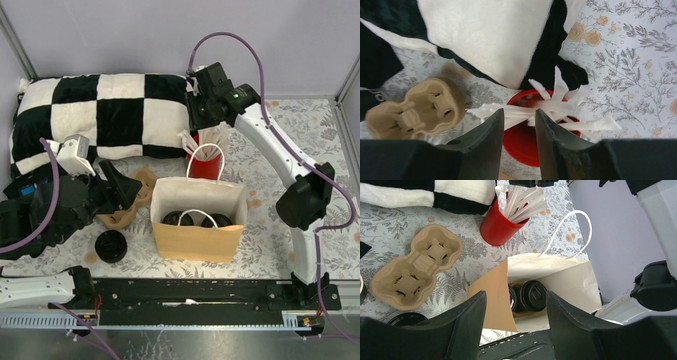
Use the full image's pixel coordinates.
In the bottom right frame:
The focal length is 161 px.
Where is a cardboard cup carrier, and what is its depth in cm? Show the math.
Pixel: (416, 266)
Edges: (384, 303), (453, 233)
Size in the image = √((453 − 384)² + (303 − 233)²) = 98 px
Physical size ≈ 21.4 cm
Depth = focal length × physical size ÷ size in the image = 161 × 21.4 ÷ 98 = 35.2 cm
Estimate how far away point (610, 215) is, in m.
0.784
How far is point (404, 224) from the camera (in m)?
0.431
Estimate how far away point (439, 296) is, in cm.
43.2
